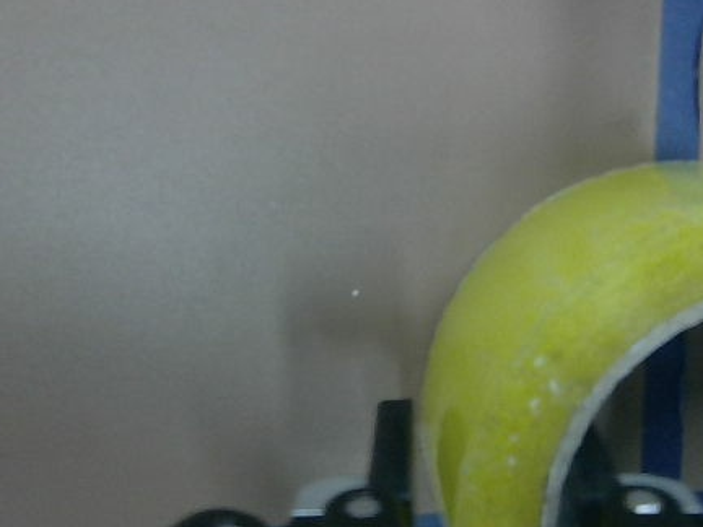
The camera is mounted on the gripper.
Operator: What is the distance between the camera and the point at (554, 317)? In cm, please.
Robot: 11.4
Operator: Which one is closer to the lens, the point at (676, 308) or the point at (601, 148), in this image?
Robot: point at (676, 308)
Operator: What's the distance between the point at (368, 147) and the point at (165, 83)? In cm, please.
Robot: 4.2
